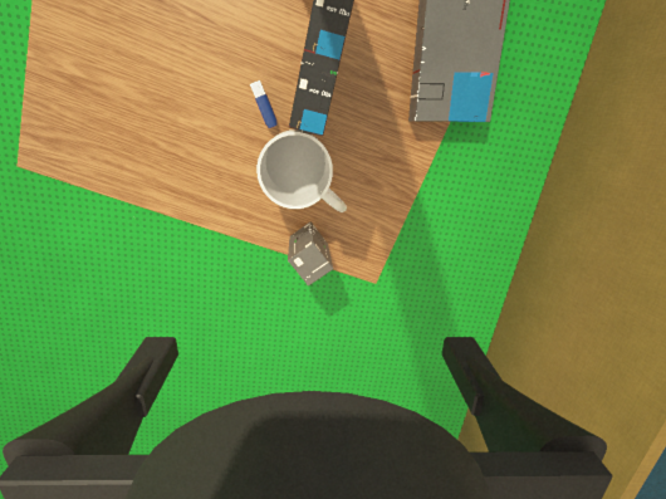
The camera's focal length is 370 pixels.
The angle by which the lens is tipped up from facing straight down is 20 degrees.
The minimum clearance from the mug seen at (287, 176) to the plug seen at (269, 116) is 0.4 inches.
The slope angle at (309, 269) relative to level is 0 degrees.
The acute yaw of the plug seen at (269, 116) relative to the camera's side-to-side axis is 70 degrees.
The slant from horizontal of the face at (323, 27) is 0 degrees.
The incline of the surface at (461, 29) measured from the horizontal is 0 degrees.
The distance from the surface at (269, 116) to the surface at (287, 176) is 2.9 inches.
